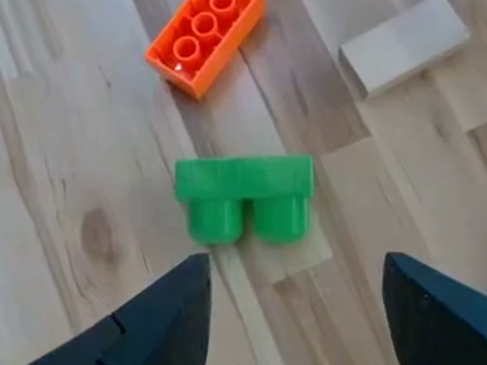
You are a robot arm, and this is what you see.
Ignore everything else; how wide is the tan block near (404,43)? I'd say 0.032 meters.
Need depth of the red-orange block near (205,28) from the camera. The depth is 0.258 meters.
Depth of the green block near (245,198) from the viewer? I'd estimate 0.219 meters.
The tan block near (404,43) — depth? It's 0.245 meters away.
